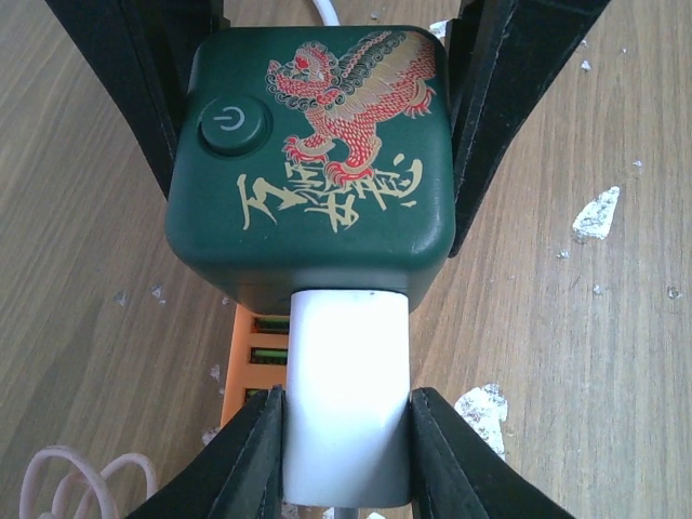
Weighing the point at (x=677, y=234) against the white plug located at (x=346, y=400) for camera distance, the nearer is the white plug located at (x=346, y=400).
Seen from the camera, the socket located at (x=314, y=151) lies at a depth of 8.2 centimetres.
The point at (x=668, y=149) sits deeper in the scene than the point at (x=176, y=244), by 10.1 centimetres.
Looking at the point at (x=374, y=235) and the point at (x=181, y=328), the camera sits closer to the point at (x=374, y=235).
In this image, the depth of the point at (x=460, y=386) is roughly 15.3 centimetres.
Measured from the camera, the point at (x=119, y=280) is 17.5 centimetres away.
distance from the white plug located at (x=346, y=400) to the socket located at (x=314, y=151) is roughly 4.9 centimetres
